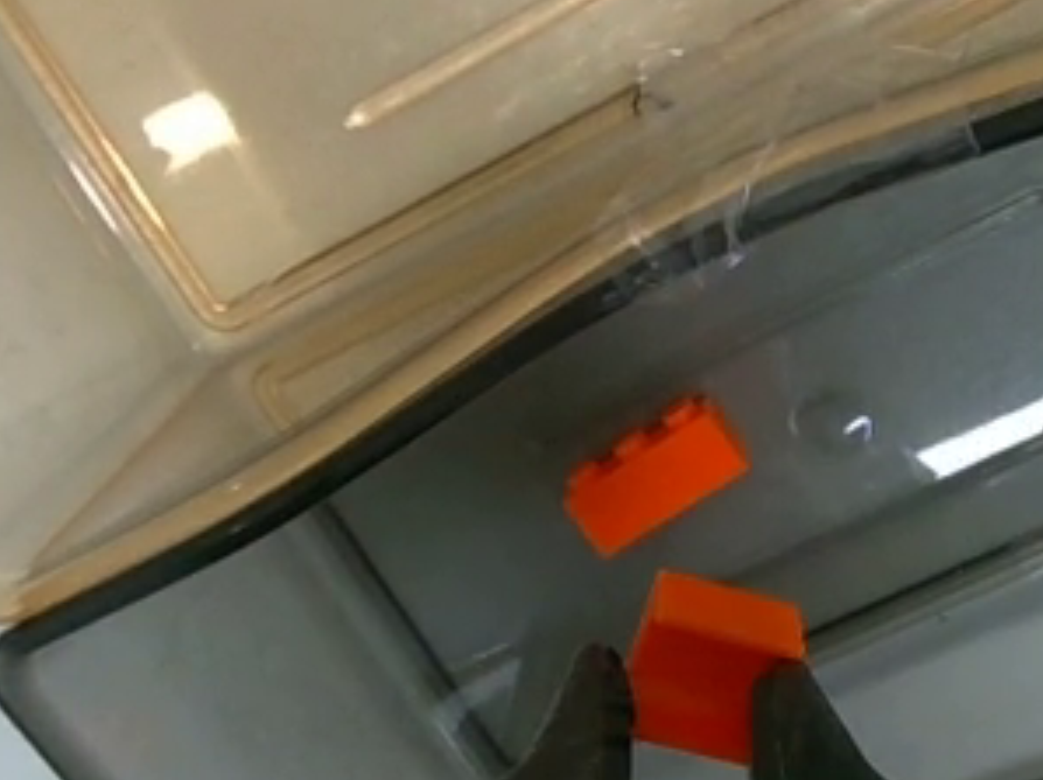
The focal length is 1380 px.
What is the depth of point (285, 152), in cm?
17.7
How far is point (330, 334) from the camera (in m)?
0.18
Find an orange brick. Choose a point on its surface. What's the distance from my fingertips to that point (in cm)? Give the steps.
Where the fingertips would meet: at (695, 687), depth ≈ 14.9 cm
Orange brick: at (708, 638), depth ≈ 14.0 cm
Forward = object depth − fingertip depth = 14.0 − 14.9 = -0.9 cm
Right of the fingertips ≈ 0.1 cm
Down from the fingertips ≈ -0.6 cm
Distance = √(forward² + right² + down²) = √((-0.9)² + 0.1² + (-0.6)²) = 1.1 cm
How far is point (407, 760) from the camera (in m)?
0.20
